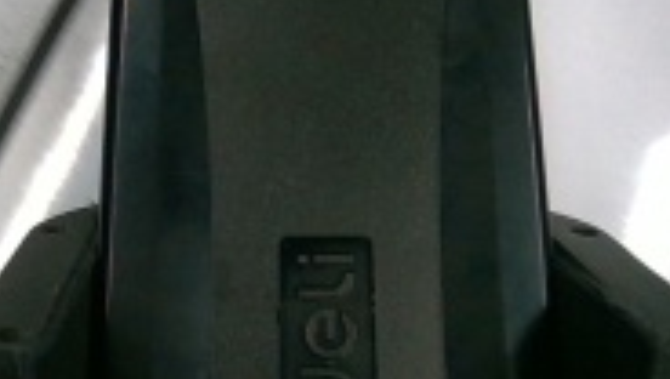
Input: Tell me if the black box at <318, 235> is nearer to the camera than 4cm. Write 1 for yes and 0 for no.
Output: 0
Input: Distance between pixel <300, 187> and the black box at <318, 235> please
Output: 0.5cm
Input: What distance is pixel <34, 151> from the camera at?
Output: 11.7cm
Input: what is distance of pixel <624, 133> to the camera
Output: 12.7cm
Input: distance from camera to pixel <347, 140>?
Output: 8.1cm
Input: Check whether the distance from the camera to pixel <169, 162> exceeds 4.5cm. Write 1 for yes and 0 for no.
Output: 1
